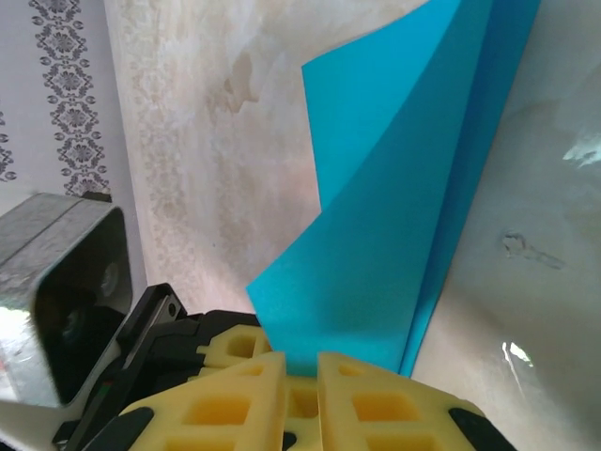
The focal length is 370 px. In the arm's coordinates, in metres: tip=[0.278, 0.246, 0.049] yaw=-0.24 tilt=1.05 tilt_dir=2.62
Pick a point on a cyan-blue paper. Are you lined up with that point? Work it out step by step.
Cyan-blue paper: pixel (397, 98)
Spot straight below the gripper: (401, 334)
Gap right in the picture ≈ -0.002 m
Gap up in the picture ≈ 0.067 m
Picture right, in the arm's axes = (cos(yaw), sin(yaw)) = (cos(-0.24), sin(-0.24)) = (0.971, -0.238)
Picture up, in the arm's axes = (-sin(yaw), cos(yaw)) = (0.238, 0.971)
Move = gap right × picture right + gap up × picture up = -0.002 × (0.971, -0.238) + 0.067 × (0.238, 0.971) = (0.014, 0.066) m
New position = tip + move = (0.278, 0.246) + (0.014, 0.066) = (0.292, 0.312) m
Distance to move = √(0.014² + 0.066²) = 0.067 m
Lined up (within 0.02 m)? 0.067 ≥ 0.02, so no
